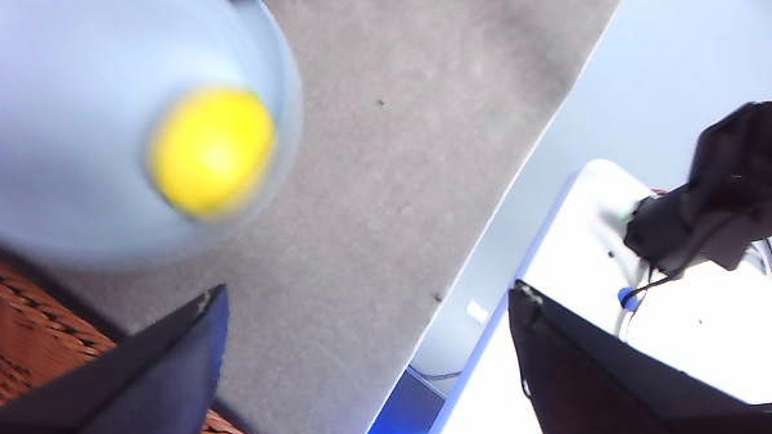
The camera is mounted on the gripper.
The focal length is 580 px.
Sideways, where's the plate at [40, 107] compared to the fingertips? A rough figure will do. 17 centimetres to the left.
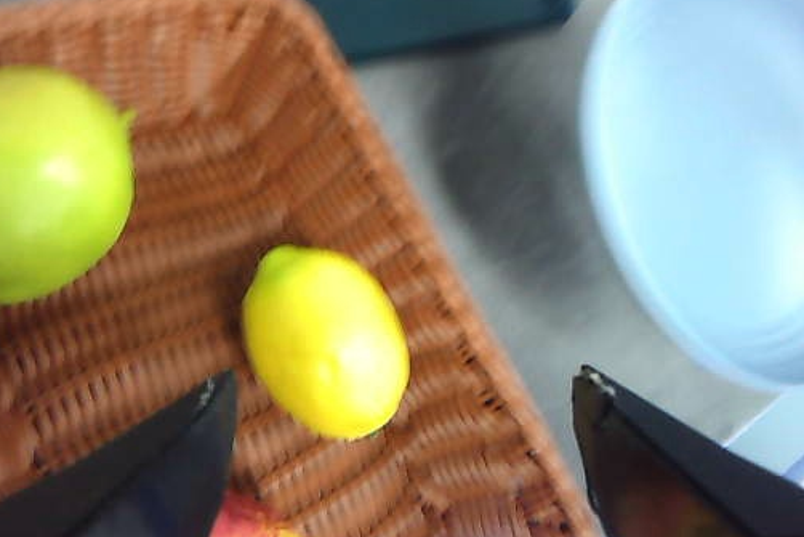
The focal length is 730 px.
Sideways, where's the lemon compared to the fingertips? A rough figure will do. 3 centimetres to the left.
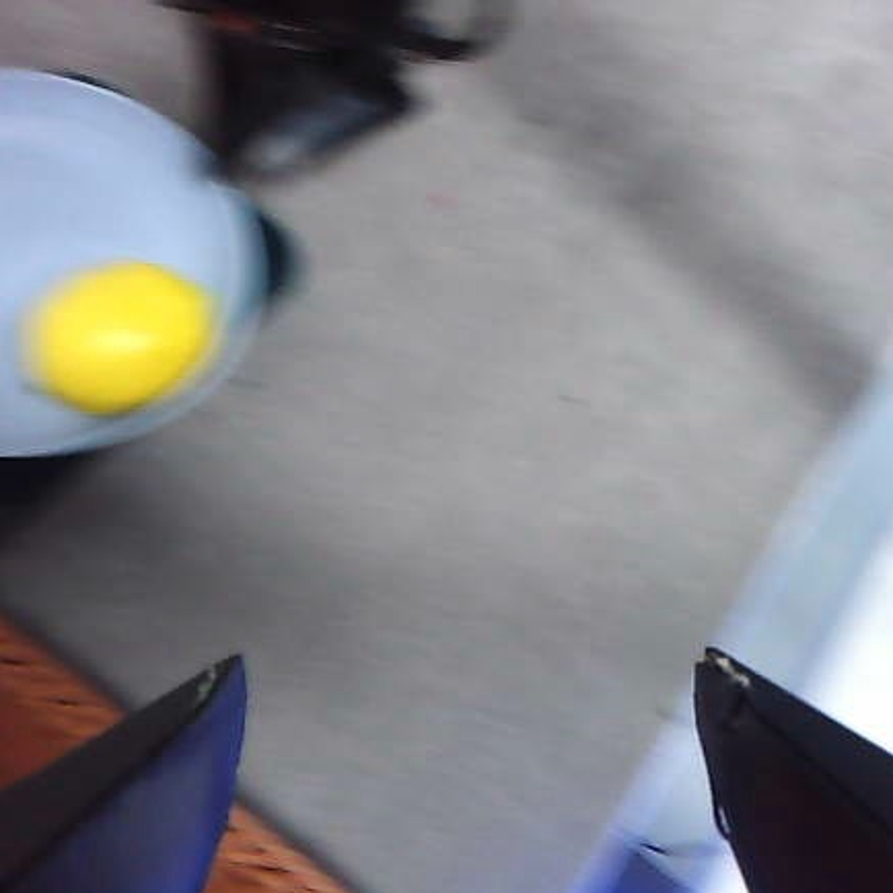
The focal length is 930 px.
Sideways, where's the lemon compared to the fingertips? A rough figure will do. 15 centimetres to the left.
